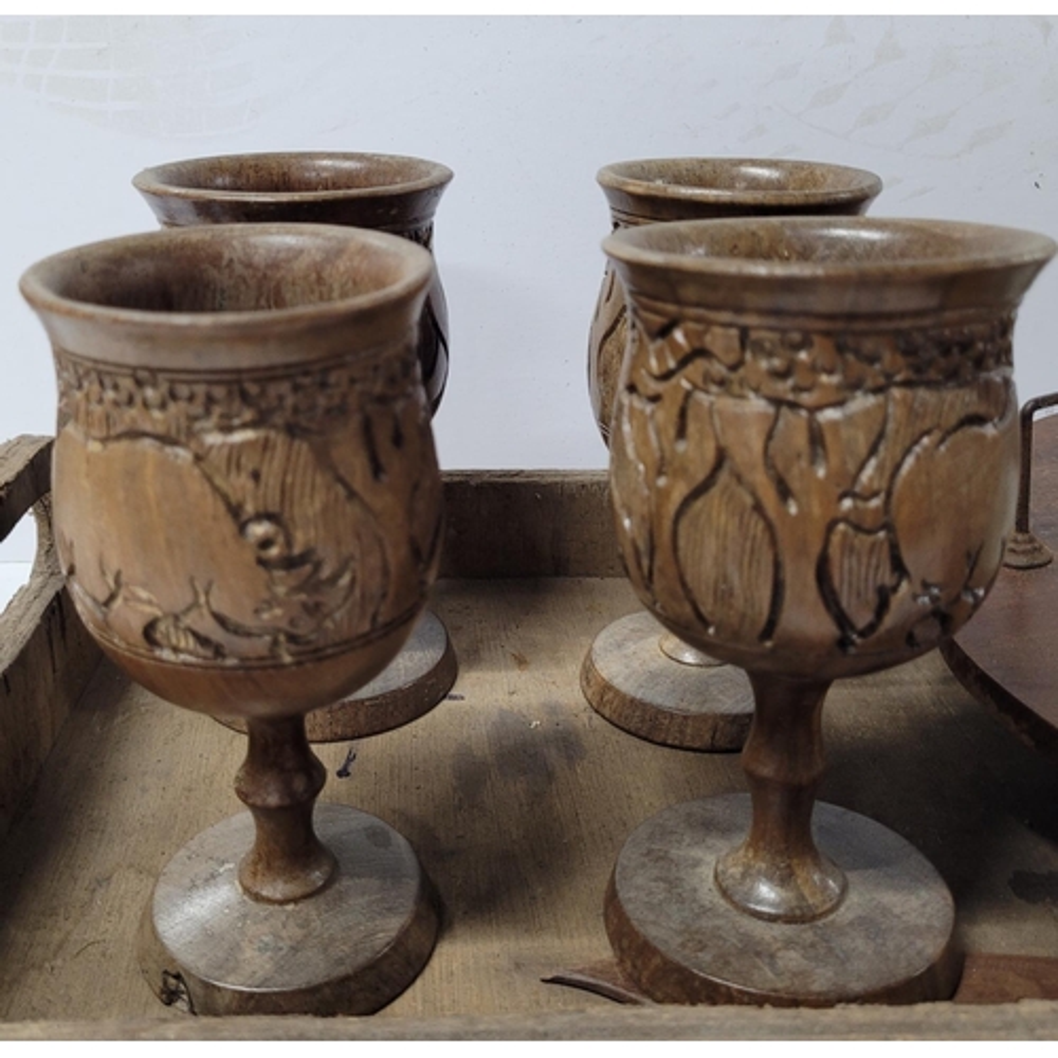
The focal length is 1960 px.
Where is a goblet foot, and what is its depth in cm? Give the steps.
Position in the image: (779, 955)
Edge pixels: (606, 900), (949, 938)
Size in pixels = √((949 - 606)² + (938 - 900)²) = 345 px
Physical size ≈ 7.4 cm
Distance = focal length × physical size / size in pixels = 1960 × 7.4 / 345 = 42.0 cm
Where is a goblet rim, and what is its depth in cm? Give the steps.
Position in the image: (240, 316)
Edge pixels: (20, 286), (430, 269)
Size in pixels = √((430 - 20)² + (286 - 269)²) = 410 px
Physical size ≈ 7.4 cm
Distance = focal length × physical size / size in pixels = 1960 × 7.4 / 410 = 35.4 cm
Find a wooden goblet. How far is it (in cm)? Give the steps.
Position in the image: (257, 568)
Edge pixels: (219, 231), (301, 1012)
Size in pixels = √((301 - 219)² + (1012 - 231)²) = 785 px
Physical size ≈ 14.6 cm
Distance = focal length × physical size / size in pixels = 1960 × 14.6 / 785 = 36.5 cm
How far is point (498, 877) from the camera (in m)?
0.45
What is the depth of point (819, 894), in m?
0.42
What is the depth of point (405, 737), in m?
0.51
